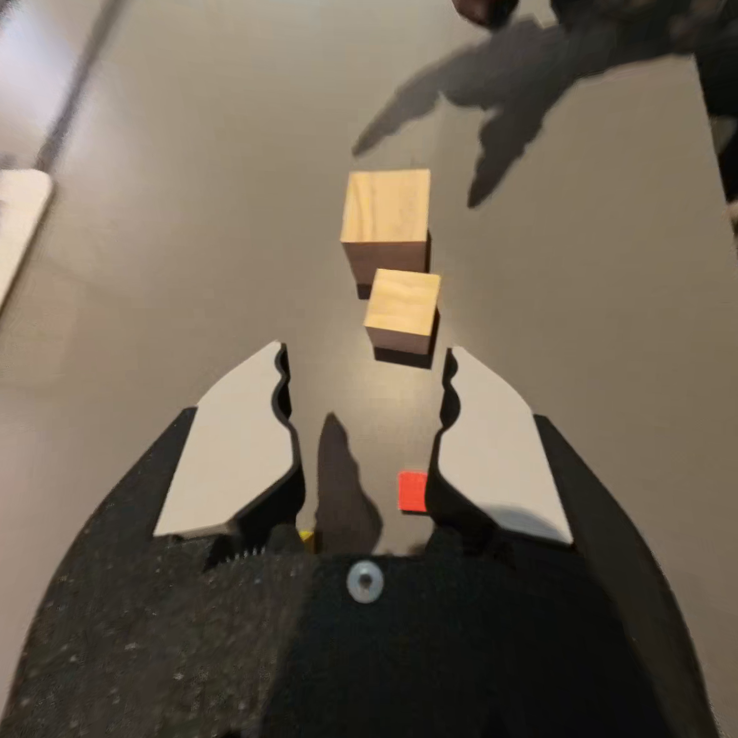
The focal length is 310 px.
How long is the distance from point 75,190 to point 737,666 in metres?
0.587

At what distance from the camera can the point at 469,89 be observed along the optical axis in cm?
26.5

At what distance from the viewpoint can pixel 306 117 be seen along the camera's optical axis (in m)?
0.284

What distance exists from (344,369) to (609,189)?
23.0 cm

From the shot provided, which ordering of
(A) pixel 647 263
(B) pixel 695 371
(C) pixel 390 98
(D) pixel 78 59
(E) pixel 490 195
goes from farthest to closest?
1. (D) pixel 78 59
2. (C) pixel 390 98
3. (E) pixel 490 195
4. (A) pixel 647 263
5. (B) pixel 695 371

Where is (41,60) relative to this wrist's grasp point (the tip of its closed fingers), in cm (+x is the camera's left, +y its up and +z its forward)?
(39.1, 35.9, 22.7)

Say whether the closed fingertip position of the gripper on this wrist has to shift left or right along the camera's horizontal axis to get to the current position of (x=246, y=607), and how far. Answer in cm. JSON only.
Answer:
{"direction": "left", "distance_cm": 1.8}

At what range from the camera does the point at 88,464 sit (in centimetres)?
22.8

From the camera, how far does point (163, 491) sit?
0.217 ft

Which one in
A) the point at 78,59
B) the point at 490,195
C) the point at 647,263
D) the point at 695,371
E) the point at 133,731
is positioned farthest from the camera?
the point at 78,59

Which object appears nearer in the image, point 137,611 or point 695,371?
point 137,611

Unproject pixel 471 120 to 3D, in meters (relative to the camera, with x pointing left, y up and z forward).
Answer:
(-0.085, 0.205, 0.256)

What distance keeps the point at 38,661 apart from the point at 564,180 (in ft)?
1.058

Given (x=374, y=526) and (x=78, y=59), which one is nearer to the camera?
(x=374, y=526)

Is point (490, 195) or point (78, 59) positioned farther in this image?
point (78, 59)

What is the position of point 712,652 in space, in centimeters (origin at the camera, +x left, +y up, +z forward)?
(-17.1, -14.0, 15.4)

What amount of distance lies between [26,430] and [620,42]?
0.570 meters

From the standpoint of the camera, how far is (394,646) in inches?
1.69

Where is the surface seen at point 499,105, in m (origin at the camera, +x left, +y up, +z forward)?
(-0.108, 0.218, 0.256)

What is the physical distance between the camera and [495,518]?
6.3 cm

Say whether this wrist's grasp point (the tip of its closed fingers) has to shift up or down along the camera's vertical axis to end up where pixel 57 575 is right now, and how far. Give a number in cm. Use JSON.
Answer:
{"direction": "down", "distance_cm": 4.5}

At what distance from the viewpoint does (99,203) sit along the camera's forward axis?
0.294 meters

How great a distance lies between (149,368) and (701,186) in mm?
420

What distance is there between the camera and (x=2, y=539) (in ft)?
0.731

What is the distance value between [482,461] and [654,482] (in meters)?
0.171

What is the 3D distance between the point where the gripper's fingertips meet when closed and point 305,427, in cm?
9.5

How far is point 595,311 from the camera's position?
0.203 meters
